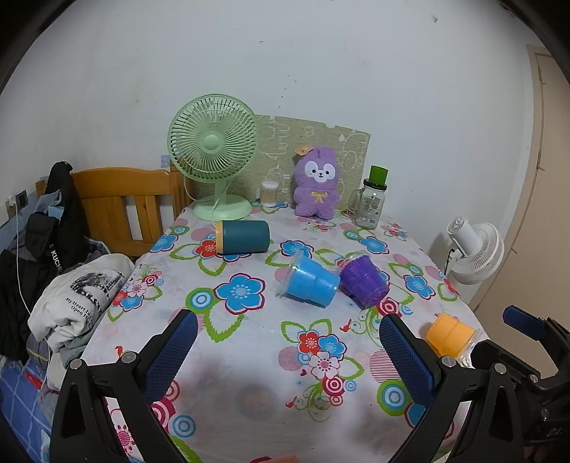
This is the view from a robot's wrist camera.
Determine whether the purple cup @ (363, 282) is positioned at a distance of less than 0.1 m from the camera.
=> no
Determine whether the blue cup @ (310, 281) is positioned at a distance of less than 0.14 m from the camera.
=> no
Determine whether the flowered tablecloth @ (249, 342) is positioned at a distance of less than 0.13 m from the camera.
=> no
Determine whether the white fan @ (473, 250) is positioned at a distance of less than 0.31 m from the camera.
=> no
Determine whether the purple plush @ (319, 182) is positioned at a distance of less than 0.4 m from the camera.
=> no
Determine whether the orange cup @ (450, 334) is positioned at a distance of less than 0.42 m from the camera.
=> yes
